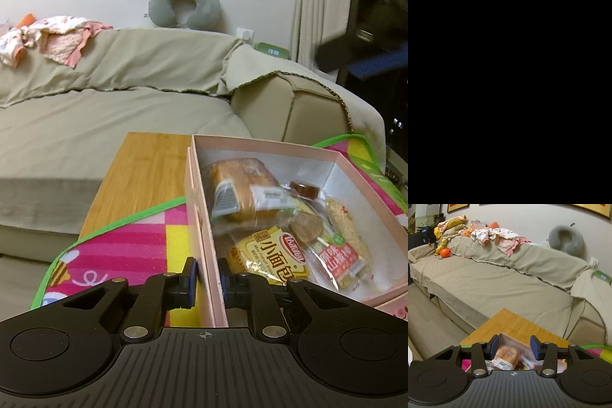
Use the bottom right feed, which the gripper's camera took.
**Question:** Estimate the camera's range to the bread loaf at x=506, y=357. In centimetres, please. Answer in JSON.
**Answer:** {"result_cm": 26.9}

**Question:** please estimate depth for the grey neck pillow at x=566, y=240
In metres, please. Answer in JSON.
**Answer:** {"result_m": 0.845}

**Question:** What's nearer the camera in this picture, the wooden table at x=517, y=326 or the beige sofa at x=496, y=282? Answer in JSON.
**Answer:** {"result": "wooden table"}

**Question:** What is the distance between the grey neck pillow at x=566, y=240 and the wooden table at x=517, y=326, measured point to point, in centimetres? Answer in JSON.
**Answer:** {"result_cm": 91.0}

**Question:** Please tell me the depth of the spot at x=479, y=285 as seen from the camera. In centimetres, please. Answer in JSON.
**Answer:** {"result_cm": 77.0}

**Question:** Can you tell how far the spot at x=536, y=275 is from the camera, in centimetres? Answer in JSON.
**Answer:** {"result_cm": 96.4}

